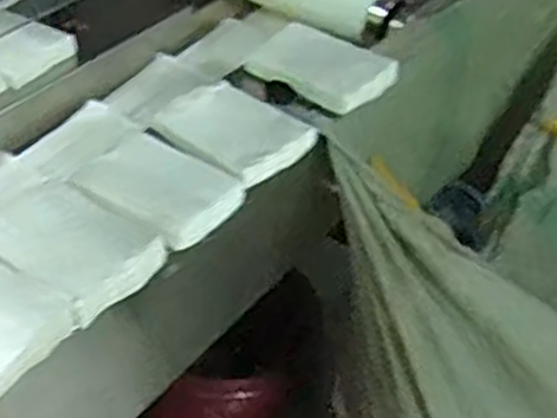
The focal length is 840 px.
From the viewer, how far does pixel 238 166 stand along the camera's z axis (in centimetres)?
58.0

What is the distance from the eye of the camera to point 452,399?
0.82 m

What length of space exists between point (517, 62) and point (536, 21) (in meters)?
0.05

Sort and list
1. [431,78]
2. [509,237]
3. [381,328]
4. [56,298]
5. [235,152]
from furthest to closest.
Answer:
[509,237], [431,78], [381,328], [235,152], [56,298]

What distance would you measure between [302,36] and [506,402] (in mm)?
408

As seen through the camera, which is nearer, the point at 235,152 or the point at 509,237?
the point at 235,152

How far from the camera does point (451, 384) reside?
81.5cm

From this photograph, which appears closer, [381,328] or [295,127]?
[295,127]

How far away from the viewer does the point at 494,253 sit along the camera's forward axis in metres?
1.05

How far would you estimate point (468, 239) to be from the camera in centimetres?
108.0

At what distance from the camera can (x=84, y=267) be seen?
1.589 ft

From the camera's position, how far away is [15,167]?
24.96 inches

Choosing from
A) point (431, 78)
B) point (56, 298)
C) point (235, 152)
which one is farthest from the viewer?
point (431, 78)

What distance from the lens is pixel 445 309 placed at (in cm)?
77.2

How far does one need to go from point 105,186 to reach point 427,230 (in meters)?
0.30

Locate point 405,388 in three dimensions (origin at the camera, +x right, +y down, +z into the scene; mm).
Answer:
(120, 174, 831)

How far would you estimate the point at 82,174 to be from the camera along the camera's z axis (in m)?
0.55

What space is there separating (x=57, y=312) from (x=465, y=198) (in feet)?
2.50

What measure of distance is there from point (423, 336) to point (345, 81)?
256 mm

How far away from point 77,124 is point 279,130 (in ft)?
0.58

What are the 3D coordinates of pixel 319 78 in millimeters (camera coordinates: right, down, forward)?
(30, -99, 664)

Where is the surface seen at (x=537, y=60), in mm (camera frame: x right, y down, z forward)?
(298, -171, 1066)

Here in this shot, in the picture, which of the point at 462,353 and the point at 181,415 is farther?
the point at 181,415
